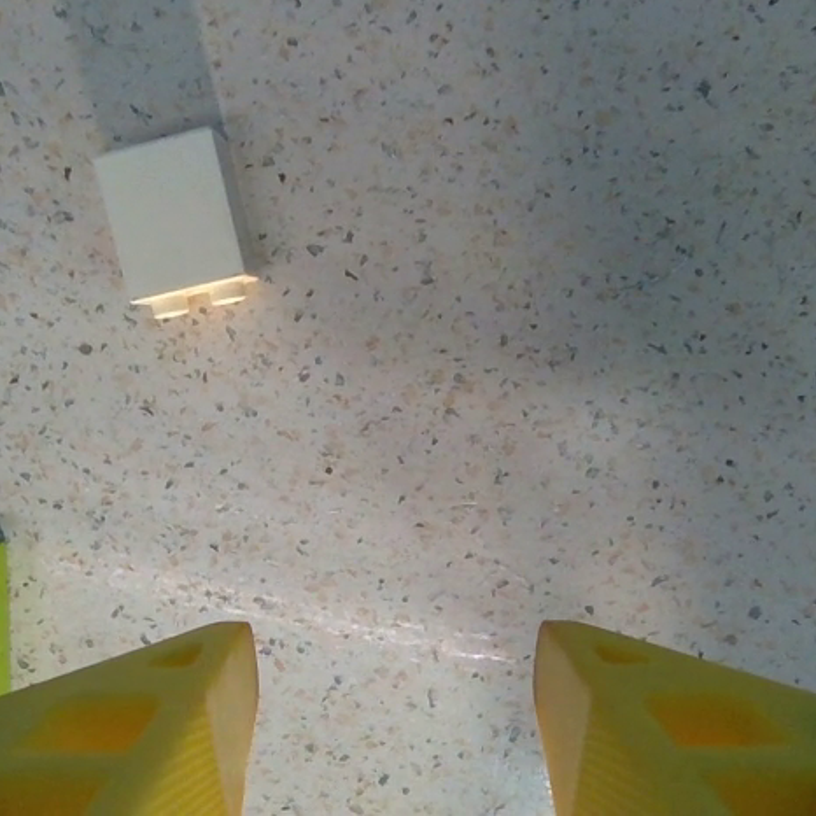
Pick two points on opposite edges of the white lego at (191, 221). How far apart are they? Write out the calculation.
Real size ~ 3.3 cm
Edges: (114, 242), (241, 209)
Apparent size = sqrt((241 - 114)**2 + (242 - 209)**2) = 131 px
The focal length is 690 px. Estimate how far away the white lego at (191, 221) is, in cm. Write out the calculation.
Distance = focal length * real size / apparent size = 690 * 3.3 / 131 = 17.4 cm
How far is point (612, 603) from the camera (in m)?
0.20
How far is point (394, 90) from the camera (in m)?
0.18
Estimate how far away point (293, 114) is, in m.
0.18
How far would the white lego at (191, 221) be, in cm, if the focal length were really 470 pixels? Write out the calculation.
Distance = focal length * real size / apparent size = 470 * 3.3 / 131 = 11.8 cm
